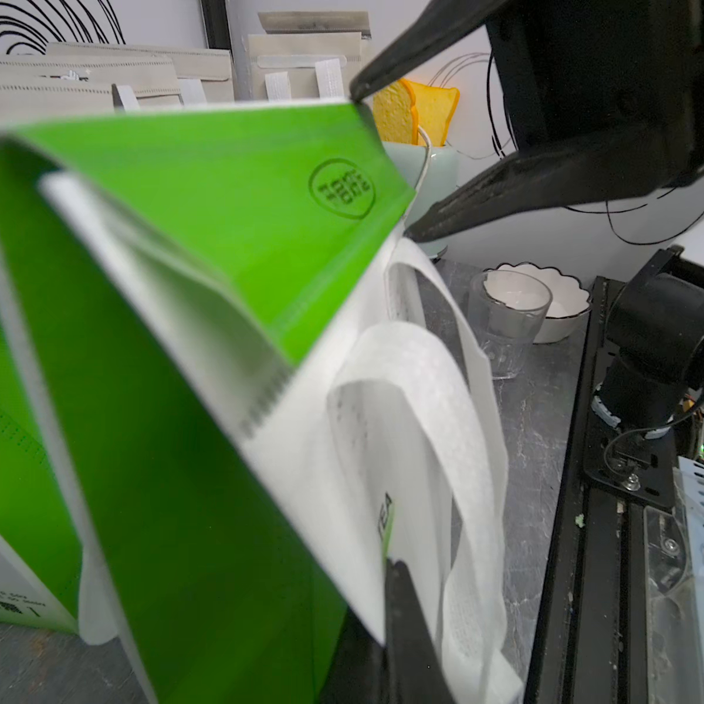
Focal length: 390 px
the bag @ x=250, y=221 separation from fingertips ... 3.2 in
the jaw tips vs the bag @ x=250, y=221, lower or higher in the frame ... lower
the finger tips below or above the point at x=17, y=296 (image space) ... below
